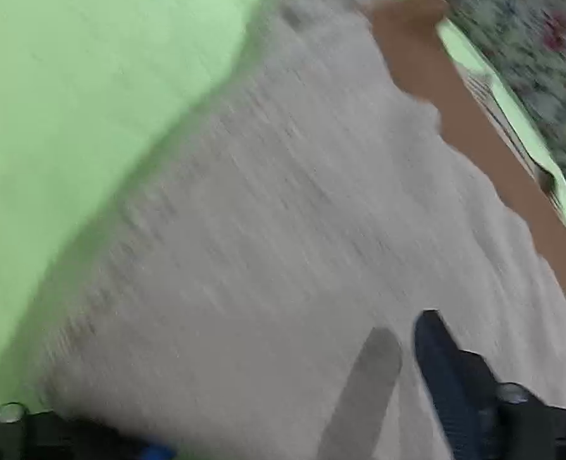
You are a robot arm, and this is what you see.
Find the depth of the point at (x=415, y=64).
A: 10 centimeters
B: 23 centimeters
B
Please give distance of the point at (x=82, y=255) from the point at (x=509, y=38).
A: 127 centimeters
B: 48 centimeters
C: 78 centimeters
B
Which of these two is further from the camera: the point at (x=82, y=255), the point at (x=387, y=167)?
A: the point at (x=387, y=167)
B: the point at (x=82, y=255)
A
